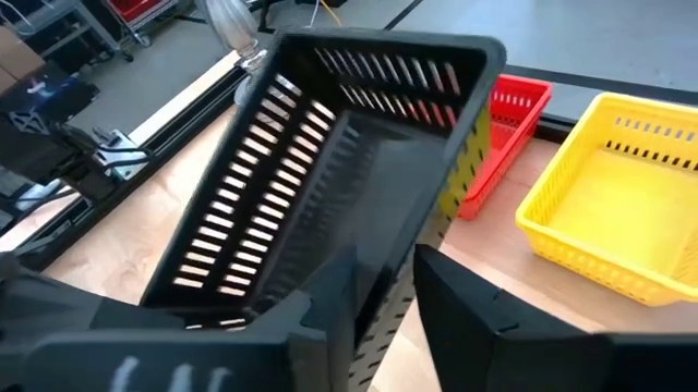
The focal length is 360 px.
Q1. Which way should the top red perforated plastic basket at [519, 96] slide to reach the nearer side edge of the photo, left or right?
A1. right

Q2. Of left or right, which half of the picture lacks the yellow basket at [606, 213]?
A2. left

